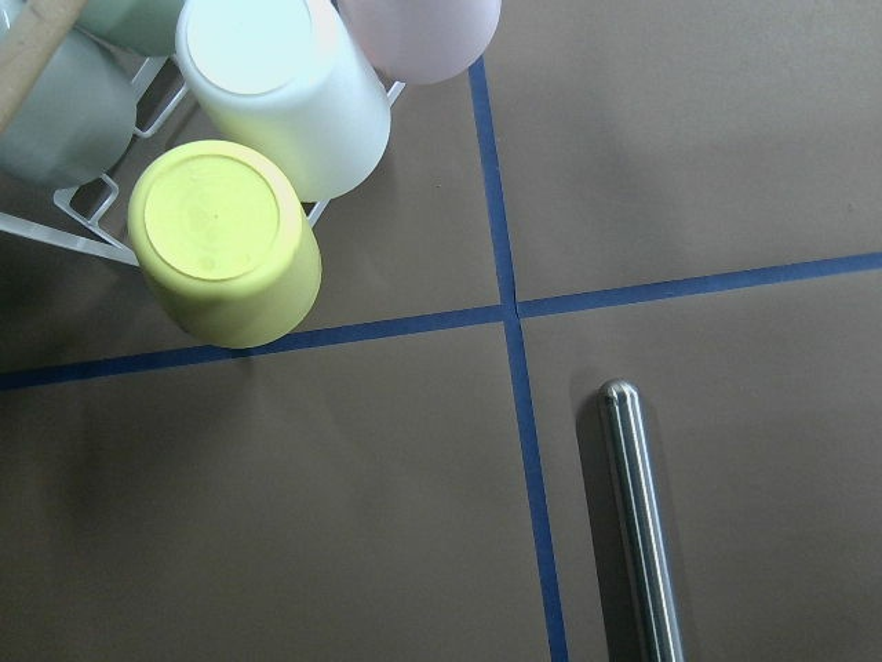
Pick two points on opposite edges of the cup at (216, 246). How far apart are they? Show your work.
Real span ≈ 5.7 cm
Edge pixels: (145, 278), (302, 210)
Span in pixels = √((302 - 145)² + (278 - 210)²) = 171 px
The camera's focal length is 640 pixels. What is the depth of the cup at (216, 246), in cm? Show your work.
Distance = focal length · real span / span in pixels = 640 · 5.7 / 171 = 21.3 cm
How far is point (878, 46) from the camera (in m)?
0.375
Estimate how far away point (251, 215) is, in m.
0.219
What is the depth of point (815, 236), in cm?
37.2
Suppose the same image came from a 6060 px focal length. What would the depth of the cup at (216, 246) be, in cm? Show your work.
Distance = focal length · real span / span in pixels = 6060 · 5.7 / 171 = 202.0 cm
